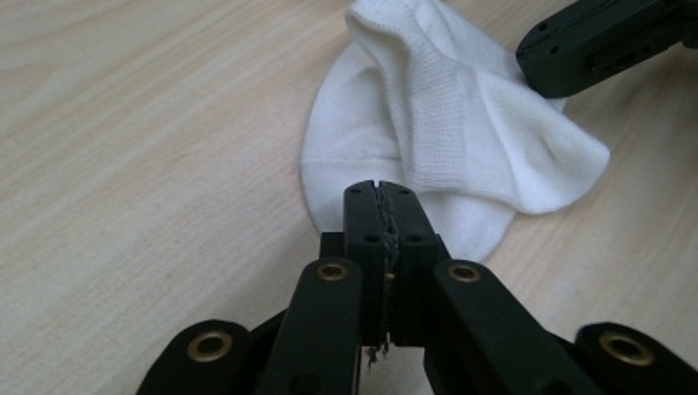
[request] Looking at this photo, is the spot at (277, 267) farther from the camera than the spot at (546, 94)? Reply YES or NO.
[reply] NO.
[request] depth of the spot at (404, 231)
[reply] 7.7 cm.
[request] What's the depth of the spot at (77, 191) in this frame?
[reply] 11.1 cm.
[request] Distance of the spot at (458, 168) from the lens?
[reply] 10.7 cm.
